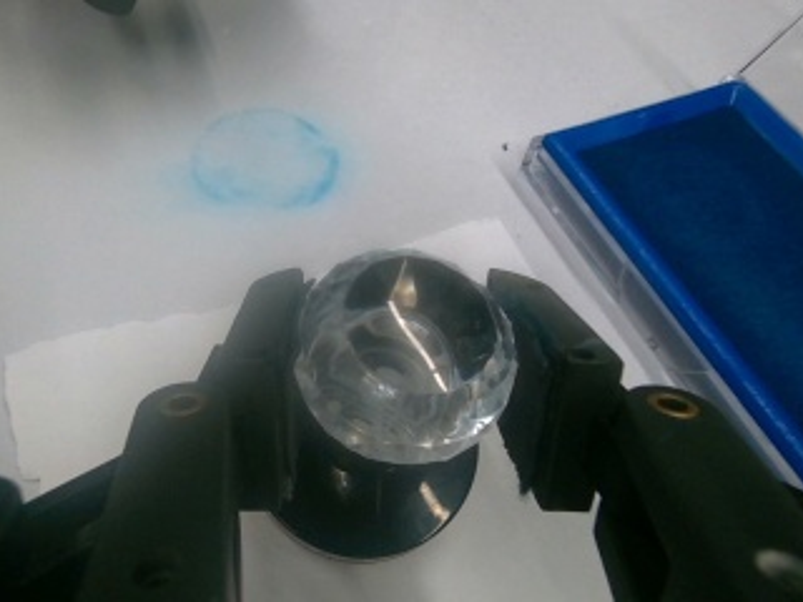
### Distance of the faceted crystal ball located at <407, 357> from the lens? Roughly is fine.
0.08 m

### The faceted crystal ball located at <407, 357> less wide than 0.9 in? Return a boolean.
False

